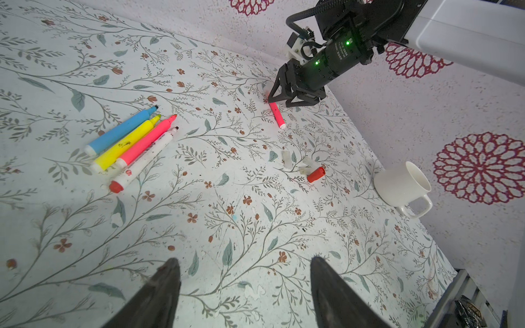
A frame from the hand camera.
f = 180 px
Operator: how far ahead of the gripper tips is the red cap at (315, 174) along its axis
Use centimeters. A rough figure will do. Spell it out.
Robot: Twenty-seven centimetres.
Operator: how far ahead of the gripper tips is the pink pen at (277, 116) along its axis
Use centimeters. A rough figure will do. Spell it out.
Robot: Forty centimetres.
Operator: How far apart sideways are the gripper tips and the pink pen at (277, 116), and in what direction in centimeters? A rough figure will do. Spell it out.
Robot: Eight centimetres to the right.
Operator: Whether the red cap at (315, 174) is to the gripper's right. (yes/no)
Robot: Yes.
